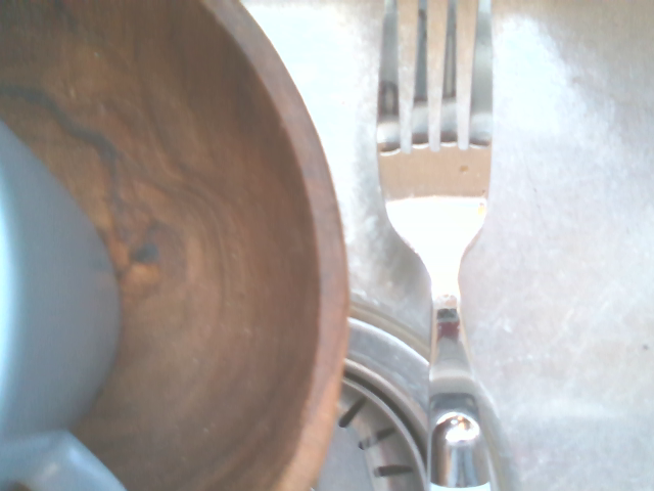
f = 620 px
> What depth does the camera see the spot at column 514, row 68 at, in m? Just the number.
0.153
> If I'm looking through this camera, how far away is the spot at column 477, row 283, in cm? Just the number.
14.9
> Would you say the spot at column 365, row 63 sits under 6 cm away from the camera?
No.
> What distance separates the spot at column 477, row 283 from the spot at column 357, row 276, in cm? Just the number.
2.9
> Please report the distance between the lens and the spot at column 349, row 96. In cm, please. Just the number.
15.7
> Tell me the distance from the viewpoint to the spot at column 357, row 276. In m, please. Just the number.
0.152
